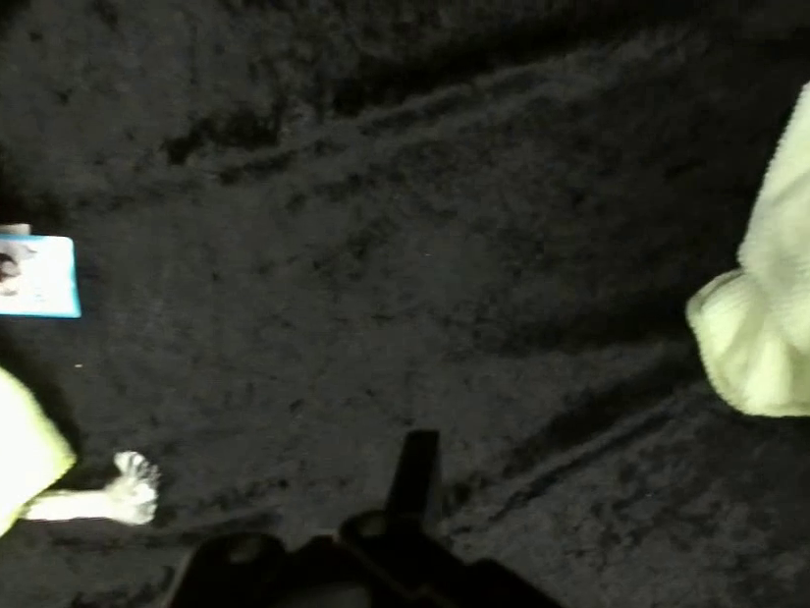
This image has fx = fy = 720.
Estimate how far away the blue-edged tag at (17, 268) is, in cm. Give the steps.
Real size ≈ 3.8 cm
Edge pixels: (16, 315), (19, 224)
Apparent size = sqrt((19 - 16)^2 + (315 - 224)^2) = 91 px
Depth = focal length * real size / apparent size = 720 * 3.8 / 91 = 30.1 cm
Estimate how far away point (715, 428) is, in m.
0.281
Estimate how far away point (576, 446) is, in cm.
29.0
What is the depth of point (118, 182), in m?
0.275
